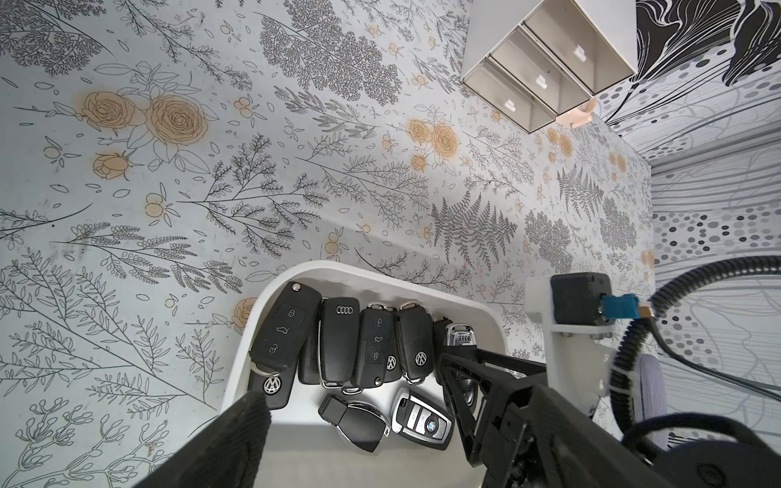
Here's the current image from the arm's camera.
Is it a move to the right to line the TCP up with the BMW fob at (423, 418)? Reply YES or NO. YES.
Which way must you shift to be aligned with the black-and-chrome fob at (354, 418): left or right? Should be left.
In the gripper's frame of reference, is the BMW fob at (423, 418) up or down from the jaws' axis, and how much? It's 18.6 cm down.
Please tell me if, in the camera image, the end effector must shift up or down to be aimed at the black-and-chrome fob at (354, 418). It's down.
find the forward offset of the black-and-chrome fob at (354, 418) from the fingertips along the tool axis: 9.4 cm or so.
